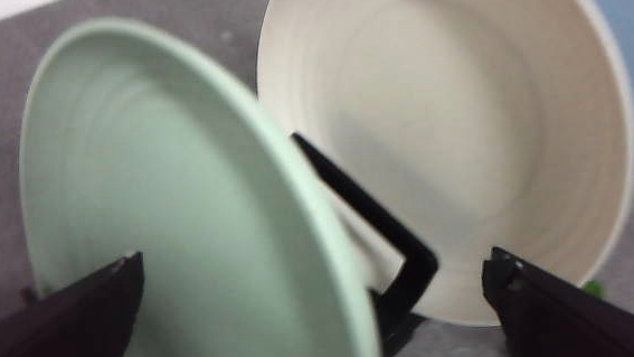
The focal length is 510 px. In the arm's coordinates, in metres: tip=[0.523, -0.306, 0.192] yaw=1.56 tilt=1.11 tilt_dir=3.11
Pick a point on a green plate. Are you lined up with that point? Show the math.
Green plate: at (174, 231)
Spot straight below the gripper: (310, 335)
Error right in the image ≈ -0.056 m
Error up in the image ≈ 0.051 m
Image right, in the arm's axes = (cos(yaw), sin(yaw)) = (cos(1.56), sin(1.56)) = (0.011, 1.000)
Image up, in the arm's axes = (-sin(yaw), cos(yaw)) = (-1.000, 0.011)
Move = error right * image right + error up * image up = -0.056 * (0.011, 1.000) + 0.051 * (-1.000, 0.011) = (-0.052, -0.055) m
Target = tip + move = (0.523, -0.306) + (-0.052, -0.055) = (0.471, -0.361) m
Distance to move = sqrt((-0.052)^2 + (-0.055)^2) = 0.076 m
Lined up (within 0.02 m)? 0.076 >= 0.02, so no
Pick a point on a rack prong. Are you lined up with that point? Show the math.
Rack prong: at (391, 241)
Spot straight below the gripper: (310, 335)
Error right in the image ≈ 0.045 m
Error up in the image ≈ 0.082 m
Image right, in the arm's axes = (cos(yaw), sin(yaw)) = (cos(1.56), sin(1.56)) = (0.011, 1.000)
Image up, in the arm's axes = (-sin(yaw), cos(yaw)) = (-1.000, 0.011)
Move = error right * image right + error up * image up = 0.045 * (0.011, 1.000) + 0.082 * (-1.000, 0.011) = (-0.082, 0.046) m
Target = tip + move = (0.523, -0.306) + (-0.082, 0.046) = (0.441, -0.260) m
Distance to move = sqrt((-0.082)^2 + 0.046^2) = 0.094 m
Lined up (within 0.02 m)? 0.094 >= 0.02, so no
